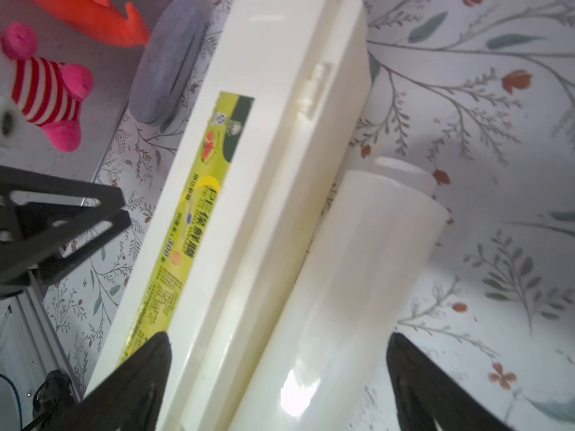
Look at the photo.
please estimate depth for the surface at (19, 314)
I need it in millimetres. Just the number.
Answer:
423
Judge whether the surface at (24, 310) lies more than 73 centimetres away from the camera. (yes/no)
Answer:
No.
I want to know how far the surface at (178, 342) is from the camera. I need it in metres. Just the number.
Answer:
0.141
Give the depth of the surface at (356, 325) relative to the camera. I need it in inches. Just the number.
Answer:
5.5
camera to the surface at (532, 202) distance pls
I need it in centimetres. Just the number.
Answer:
15.5
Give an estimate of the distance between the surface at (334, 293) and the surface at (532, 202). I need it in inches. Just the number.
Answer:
5.3
